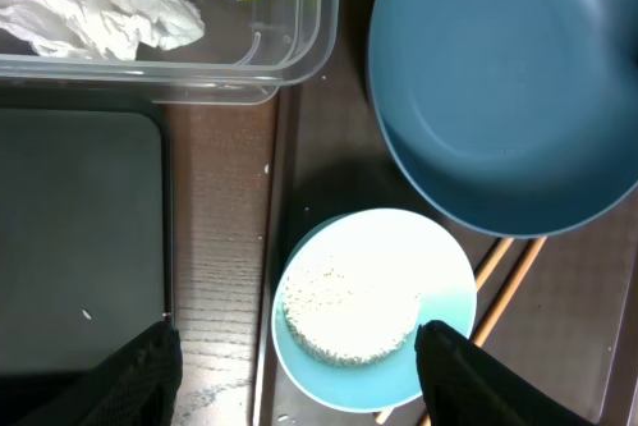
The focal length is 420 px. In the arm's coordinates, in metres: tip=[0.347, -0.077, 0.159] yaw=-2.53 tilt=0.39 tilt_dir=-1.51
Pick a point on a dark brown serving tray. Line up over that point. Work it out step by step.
Dark brown serving tray: at (569, 337)
Going straight down, the gripper lands at: (239, 216)
Gap right in the picture ≈ 0.251 m
Gap up in the picture ≈ -0.102 m
Picture right, in the arm's axes = (cos(yaw), sin(yaw)) = (cos(-2.53), sin(-2.53)) = (-0.819, -0.574)
Picture up, in the arm's axes = (-sin(yaw), cos(yaw)) = (0.574, -0.819)
Move = gap right × picture right + gap up × picture up = 0.251 × (-0.819, -0.574) + (-0.102) × (0.574, -0.819) = (-0.264, -0.061) m
Goal = tip + move = (0.347, -0.077) + (-0.264, -0.061) = (0.083, -0.138) m
Length of the move = √((-0.264)² + (-0.061)²) = 0.271 m
Lined up before moving (within 0.02 m)? 0.271 ≥ 0.02, so no
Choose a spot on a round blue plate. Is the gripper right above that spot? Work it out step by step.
Round blue plate: at (527, 118)
Going straight down, the gripper lands at: (239, 216)
Gap right in the picture ≈ 0.194 m
Gap up in the picture ≈ 0.063 m
Picture right, in the arm's axes = (cos(yaw), sin(yaw)) = (cos(-2.53), sin(-2.53)) = (-0.819, -0.574)
Picture up, in the arm's axes = (-sin(yaw), cos(yaw)) = (0.574, -0.819)
Move = gap right × picture right + gap up × picture up = 0.194 × (-0.819, -0.574) + 0.063 × (0.574, -0.819) = (-0.123, -0.163) m
Goal = tip + move = (0.347, -0.077) + (-0.123, -0.163) = (0.224, -0.240) m
Length of the move = √((-0.123)² + (-0.163)²) = 0.204 m
Lined up (within 0.02 m)? 0.204 ≥ 0.02, so no
